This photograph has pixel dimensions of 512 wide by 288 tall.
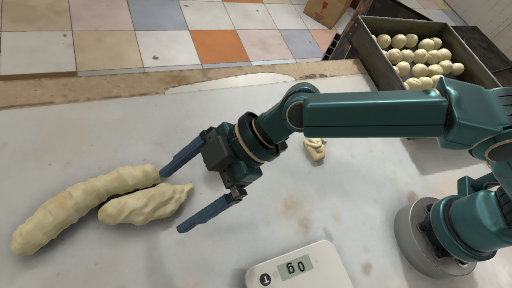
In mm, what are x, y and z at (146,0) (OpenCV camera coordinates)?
(-736, -965, 1926)

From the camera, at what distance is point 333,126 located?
10.84 inches

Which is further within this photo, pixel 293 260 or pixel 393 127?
pixel 293 260

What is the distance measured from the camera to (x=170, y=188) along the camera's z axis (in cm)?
46.1

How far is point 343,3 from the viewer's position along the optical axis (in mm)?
2171

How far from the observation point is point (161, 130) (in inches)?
21.30

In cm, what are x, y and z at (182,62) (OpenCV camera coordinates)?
(-44.3, -49.1, 172.7)

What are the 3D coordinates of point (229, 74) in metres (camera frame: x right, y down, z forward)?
(-0.062, -0.162, 0.667)

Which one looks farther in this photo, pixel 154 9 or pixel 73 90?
pixel 154 9

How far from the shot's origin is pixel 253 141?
333 millimetres

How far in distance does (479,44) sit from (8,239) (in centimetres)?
215.8

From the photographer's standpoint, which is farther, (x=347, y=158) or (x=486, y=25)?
(x=486, y=25)

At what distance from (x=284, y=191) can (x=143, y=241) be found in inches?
10.14

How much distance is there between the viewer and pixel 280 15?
2271 millimetres

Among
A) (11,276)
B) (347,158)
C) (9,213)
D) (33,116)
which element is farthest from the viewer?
(347,158)

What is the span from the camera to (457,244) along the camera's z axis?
0.469m

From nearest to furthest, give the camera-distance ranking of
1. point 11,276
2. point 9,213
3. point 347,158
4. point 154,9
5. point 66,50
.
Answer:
1. point 11,276
2. point 9,213
3. point 347,158
4. point 66,50
5. point 154,9

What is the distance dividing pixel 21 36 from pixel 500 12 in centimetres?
402.8

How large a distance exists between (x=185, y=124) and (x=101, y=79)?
0.188 metres

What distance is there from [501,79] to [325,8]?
131.6 cm

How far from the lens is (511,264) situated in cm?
60.5

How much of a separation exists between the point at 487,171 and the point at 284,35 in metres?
1.708

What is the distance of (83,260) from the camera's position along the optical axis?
1.317 ft
